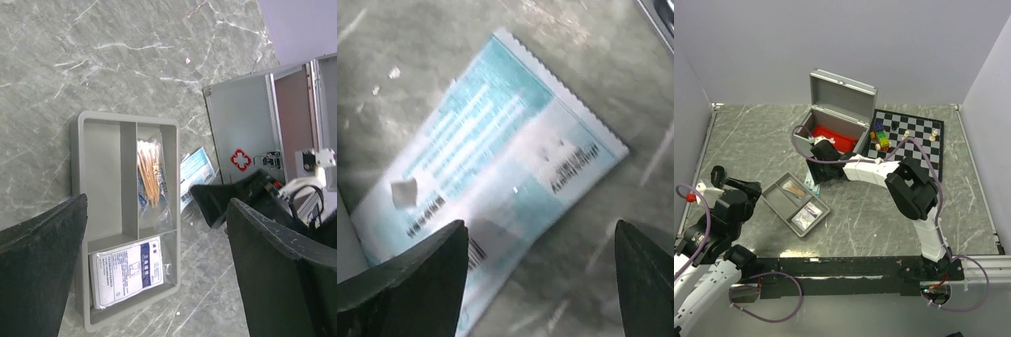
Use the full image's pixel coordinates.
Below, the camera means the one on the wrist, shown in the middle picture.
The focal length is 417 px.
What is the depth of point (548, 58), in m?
0.15
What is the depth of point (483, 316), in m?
0.17
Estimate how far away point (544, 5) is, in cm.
14.4
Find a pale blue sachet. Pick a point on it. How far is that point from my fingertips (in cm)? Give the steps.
Where the fingertips would meet: pixel (540, 230), depth ≈ 14.9 cm
Pale blue sachet: pixel (494, 165), depth ≈ 15.1 cm
Ahead = object depth − fingertip depth = 15.1 − 14.9 = 0.2 cm
Right of the fingertips ≈ -1.7 cm
Down from the fingertips ≈ -2.3 cm
Straight-line distance = √(ahead² + right² + down²) = √(0.2² + (-1.7)² + (-2.3)²) = 2.9 cm
